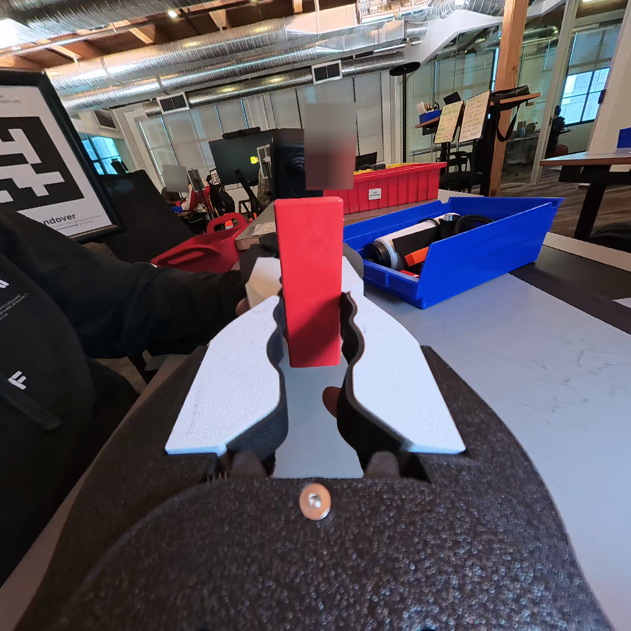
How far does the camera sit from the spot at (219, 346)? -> Looks like 9.3 centimetres.
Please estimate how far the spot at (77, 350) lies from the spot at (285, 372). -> Approximately 23.4 centimetres.
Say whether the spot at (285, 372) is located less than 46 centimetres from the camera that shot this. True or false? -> true
